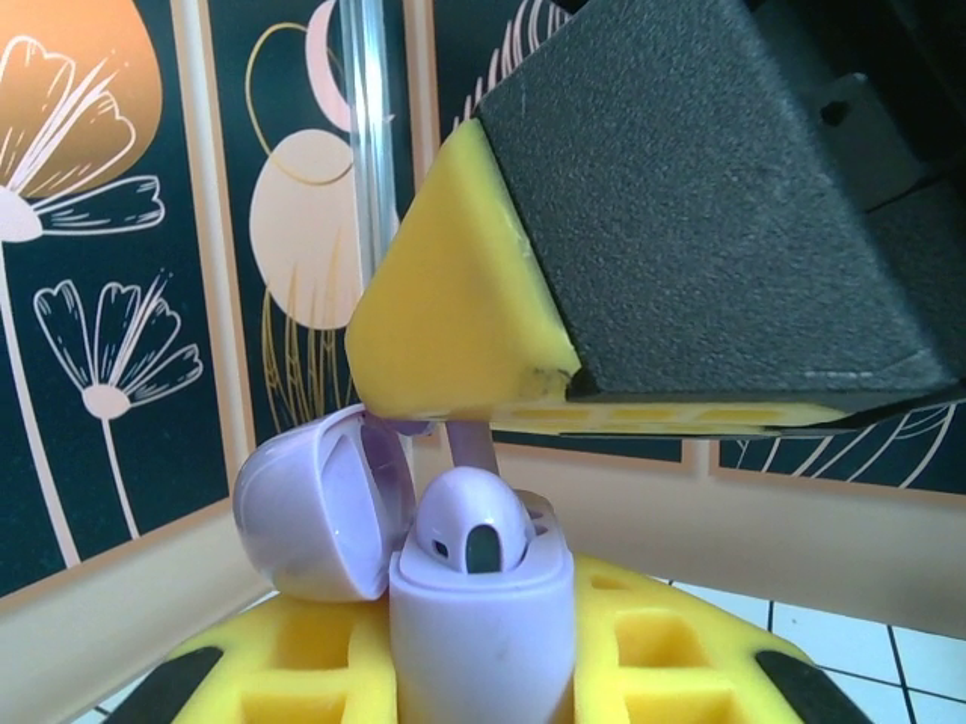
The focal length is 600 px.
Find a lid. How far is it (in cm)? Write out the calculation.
Pixel: (323, 493)
Edge pixels: (299, 427), (357, 600)
Apparent size = √((357 − 299)² + (600 − 427)²) = 182 px
True size ≈ 2.1 cm
Distance = focal length × true size / apparent size = 600 × 2.1 / 182 = 6.9 cm
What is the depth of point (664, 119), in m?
0.063
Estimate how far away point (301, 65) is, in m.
0.721
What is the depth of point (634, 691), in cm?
5.8
